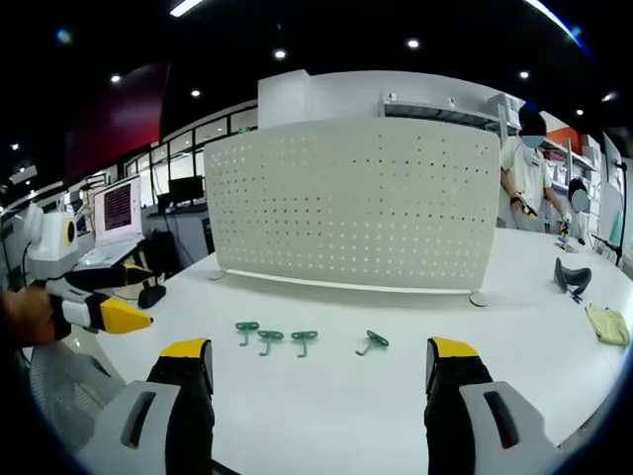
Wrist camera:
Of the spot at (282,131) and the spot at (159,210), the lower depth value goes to the spot at (282,131).
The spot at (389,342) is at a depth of 30 cm.
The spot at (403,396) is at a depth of 20 cm.
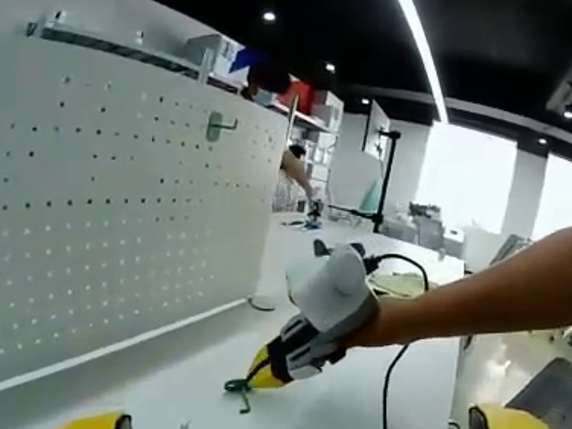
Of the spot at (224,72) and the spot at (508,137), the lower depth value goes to the spot at (224,72).
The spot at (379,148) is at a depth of 230 cm.
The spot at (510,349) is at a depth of 235 cm.
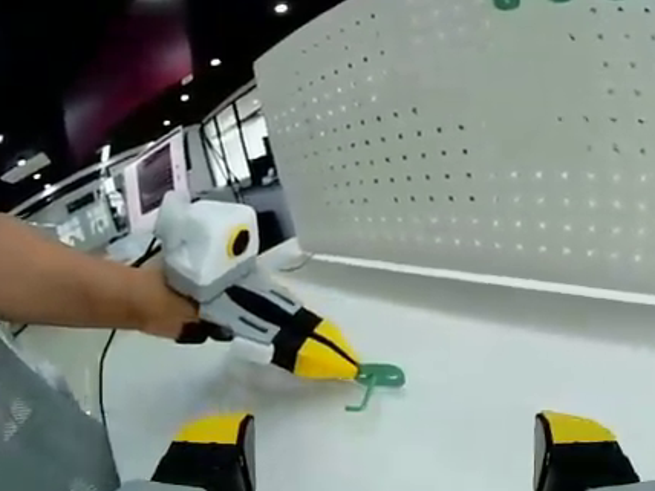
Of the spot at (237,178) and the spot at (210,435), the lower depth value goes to the spot at (210,435).
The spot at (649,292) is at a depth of 19 cm.
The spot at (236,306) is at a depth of 25 cm.
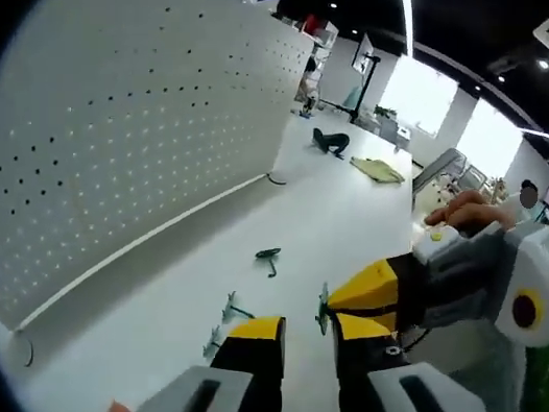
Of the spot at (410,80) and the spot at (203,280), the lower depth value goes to the spot at (203,280).
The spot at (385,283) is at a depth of 11 cm.
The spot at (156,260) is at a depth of 30 cm.
